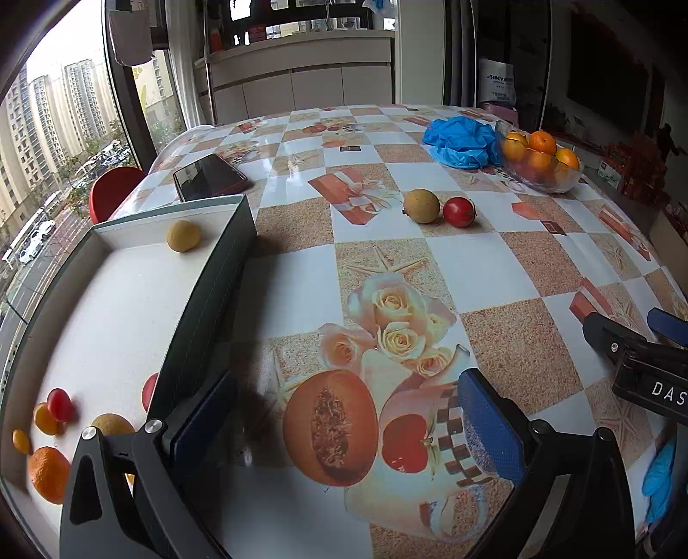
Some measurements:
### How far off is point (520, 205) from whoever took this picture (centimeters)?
Around 21.0 centimeters.

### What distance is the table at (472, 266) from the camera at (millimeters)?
About 159 millimeters.

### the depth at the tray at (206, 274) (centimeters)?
I'd say 12.2 centimeters.

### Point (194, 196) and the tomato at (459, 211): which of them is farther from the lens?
Point (194, 196) lies farther out.

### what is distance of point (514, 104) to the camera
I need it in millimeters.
That's 1147 millimeters.

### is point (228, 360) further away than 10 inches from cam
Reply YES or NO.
NO

